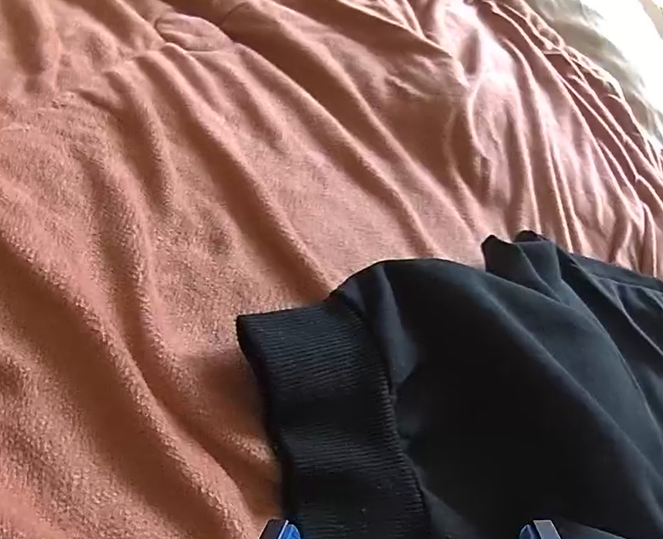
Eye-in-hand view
Q: What's the camera depth reading for point (241, 105)?
A: 28.8 centimetres
Q: Which is nearest the camera out of point (329, 337) and point (525, 173)?
A: point (329, 337)
Q: Depth check: which is nearer the camera, point (61, 103) or point (446, 506)?
A: point (446, 506)
Q: What distance separates point (33, 399) from the camera?
A: 14.3 centimetres
Q: What is the distance between the camera and point (44, 454)?
A: 13.4 centimetres
